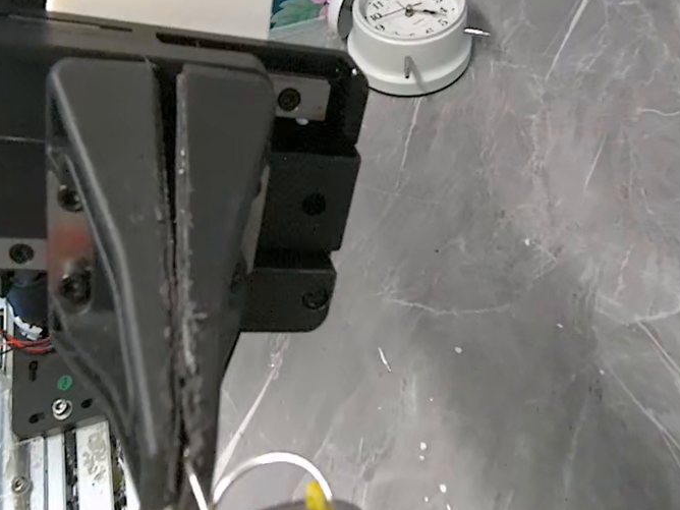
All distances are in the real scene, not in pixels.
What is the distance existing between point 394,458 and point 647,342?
0.188 meters

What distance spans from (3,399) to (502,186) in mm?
400

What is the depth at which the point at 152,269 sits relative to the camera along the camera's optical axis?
11.0 cm

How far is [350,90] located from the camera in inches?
6.75

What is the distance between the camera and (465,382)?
0.464 metres

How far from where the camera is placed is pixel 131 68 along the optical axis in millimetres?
134

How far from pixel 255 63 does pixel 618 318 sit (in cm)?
40.3

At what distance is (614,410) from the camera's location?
1.468ft

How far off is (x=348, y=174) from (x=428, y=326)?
0.327 meters

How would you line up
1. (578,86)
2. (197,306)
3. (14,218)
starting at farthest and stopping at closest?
(578,86)
(14,218)
(197,306)

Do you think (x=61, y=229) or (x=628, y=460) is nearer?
(x=61, y=229)

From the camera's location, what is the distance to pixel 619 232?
1.723 ft

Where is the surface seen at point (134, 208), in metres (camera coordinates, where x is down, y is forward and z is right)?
(-0.008, 0.116, -0.035)

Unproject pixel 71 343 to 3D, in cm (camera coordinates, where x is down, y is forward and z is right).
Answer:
(1.8, 14.6, -5.8)

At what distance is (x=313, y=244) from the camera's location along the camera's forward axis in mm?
182

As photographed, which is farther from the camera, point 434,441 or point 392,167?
point 392,167

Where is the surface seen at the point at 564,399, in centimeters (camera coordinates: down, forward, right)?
(8.7, 45.4, 14.5)

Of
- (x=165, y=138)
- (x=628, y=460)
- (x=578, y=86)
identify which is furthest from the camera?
(x=578, y=86)

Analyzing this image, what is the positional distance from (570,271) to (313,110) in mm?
382

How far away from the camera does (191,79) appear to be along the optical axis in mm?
136

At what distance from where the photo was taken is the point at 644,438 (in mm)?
437

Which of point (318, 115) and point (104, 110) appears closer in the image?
point (104, 110)

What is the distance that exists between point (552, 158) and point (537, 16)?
0.178m
